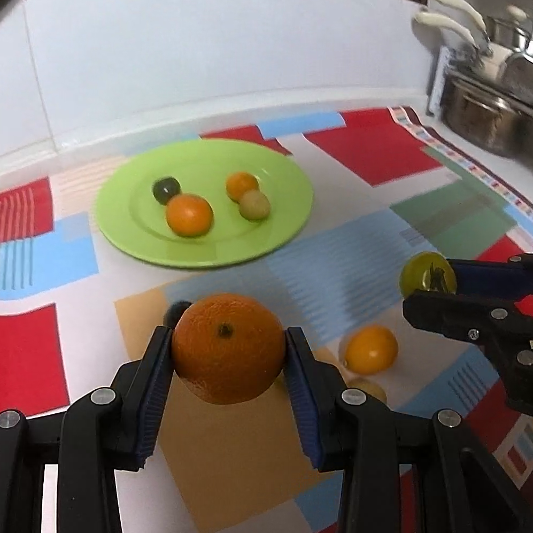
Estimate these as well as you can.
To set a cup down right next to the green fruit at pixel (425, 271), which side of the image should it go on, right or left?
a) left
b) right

b

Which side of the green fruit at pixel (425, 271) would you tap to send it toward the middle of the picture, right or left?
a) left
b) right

b

